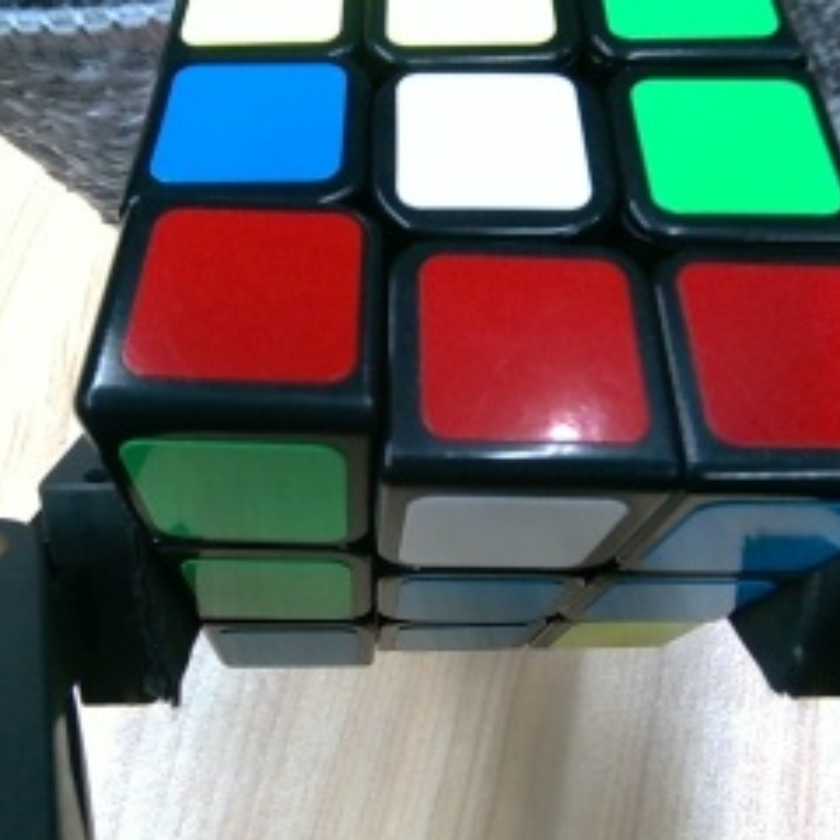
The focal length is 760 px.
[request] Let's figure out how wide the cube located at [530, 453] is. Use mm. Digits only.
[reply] 22
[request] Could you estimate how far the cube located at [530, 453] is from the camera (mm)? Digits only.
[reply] 58
